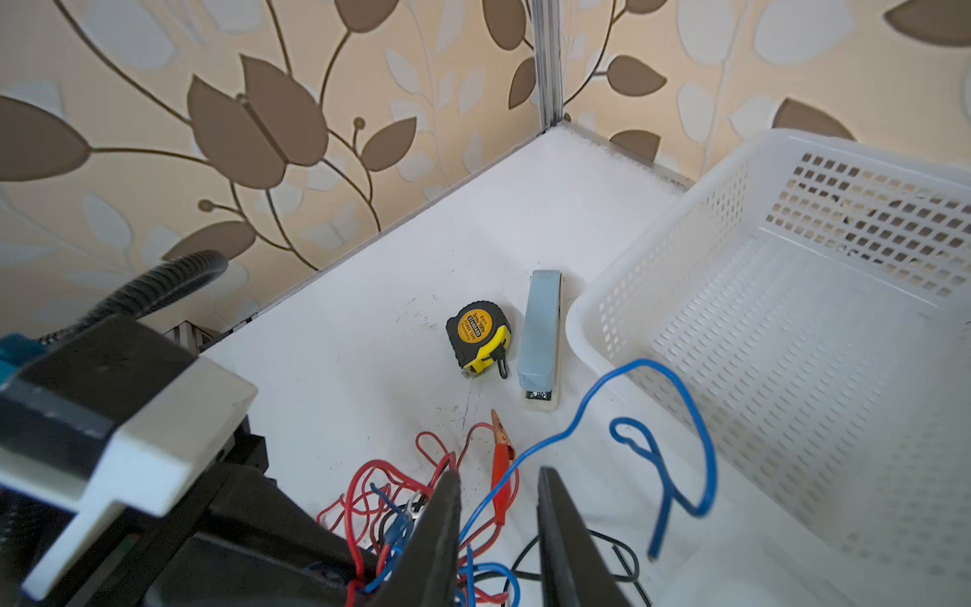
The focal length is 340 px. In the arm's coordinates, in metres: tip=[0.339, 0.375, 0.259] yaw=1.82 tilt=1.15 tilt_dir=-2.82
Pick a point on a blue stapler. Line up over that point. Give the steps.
Blue stapler: at (540, 331)
Where the gripper would land: (540, 552)
Gap right in the image ≈ 0.018 m
Gap up in the image ≈ 0.165 m
Image right, in the arm's axes = (cos(yaw), sin(yaw)) = (cos(1.82), sin(1.82)) = (-0.247, 0.969)
Image up, in the arm's axes = (-sin(yaw), cos(yaw)) = (-0.969, -0.247)
Move = gap right · image right + gap up · image up = 0.018 · (-0.247, 0.969) + 0.165 · (-0.969, -0.247) = (-0.164, -0.023) m
New position = tip + move = (0.339, 0.375) + (-0.164, -0.023) = (0.175, 0.352) m
Distance to move = √((-0.164)² + (-0.023)²) = 0.166 m
Lined up before the move (within 0.02 m)? 0.166 ≥ 0.02, so no
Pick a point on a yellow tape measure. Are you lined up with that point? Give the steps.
Yellow tape measure: at (478, 333)
Where the gripper would land: (540, 552)
Gap right in the image ≈ -0.051 m
Gap up in the image ≈ 0.185 m
Image right, in the arm's axes = (cos(yaw), sin(yaw)) = (cos(1.82), sin(1.82)) = (-0.247, 0.969)
Image up, in the arm's axes = (-sin(yaw), cos(yaw)) = (-0.969, -0.247)
Move = gap right · image right + gap up · image up = -0.051 · (-0.247, 0.969) + 0.185 · (-0.969, -0.247) = (-0.167, -0.095) m
New position = tip + move = (0.339, 0.375) + (-0.167, -0.095) = (0.172, 0.280) m
Distance to move = √((-0.167)² + (-0.095)²) = 0.192 m
Lined up (within 0.02 m)? 0.192 ≥ 0.02, so no
